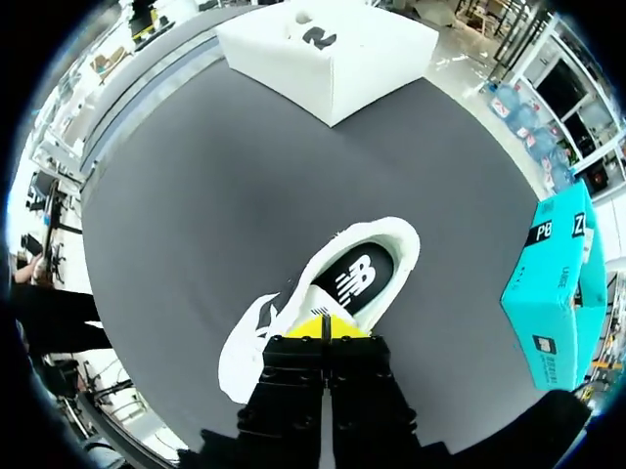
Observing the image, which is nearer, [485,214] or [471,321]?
[471,321]

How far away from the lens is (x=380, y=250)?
216mm

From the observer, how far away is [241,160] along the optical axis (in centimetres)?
28.9

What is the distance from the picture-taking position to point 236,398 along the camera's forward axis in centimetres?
18.2

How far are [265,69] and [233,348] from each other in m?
0.446

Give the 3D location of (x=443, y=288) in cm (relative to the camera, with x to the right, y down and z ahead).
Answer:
(16.6, 6.9, 25.6)

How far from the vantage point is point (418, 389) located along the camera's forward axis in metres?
0.228

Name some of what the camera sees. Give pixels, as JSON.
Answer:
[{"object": "teal box", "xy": [553, 283]}]

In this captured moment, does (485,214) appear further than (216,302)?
Yes

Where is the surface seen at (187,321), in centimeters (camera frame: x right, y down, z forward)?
(-21.5, 12.5, 24.3)

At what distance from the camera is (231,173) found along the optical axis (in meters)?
0.285

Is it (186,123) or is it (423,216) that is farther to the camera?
(186,123)

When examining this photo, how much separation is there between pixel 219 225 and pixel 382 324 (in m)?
0.267

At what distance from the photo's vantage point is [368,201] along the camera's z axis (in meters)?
0.277

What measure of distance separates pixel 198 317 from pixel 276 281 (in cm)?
13.9

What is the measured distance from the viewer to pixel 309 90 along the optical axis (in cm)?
24.6

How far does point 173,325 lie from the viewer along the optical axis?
0.240 meters

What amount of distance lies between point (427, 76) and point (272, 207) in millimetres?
484
